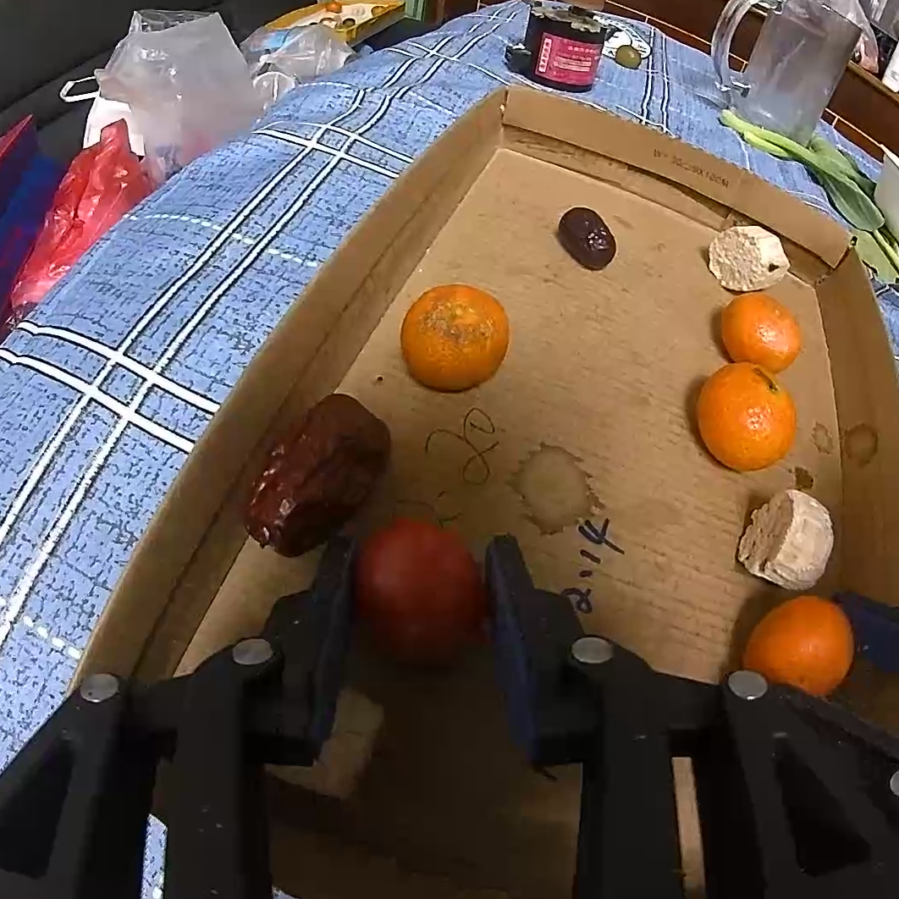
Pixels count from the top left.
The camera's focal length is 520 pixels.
Q1. Between the pale chunk and the image centre, which has the larger pixel x-coordinate, the centre or the object?
A1. the object

Q2. If the pale chunk is handed over to where the red tomato at pixel (421, 588) sits, which way does it travel in the image, left or right?
A2. left

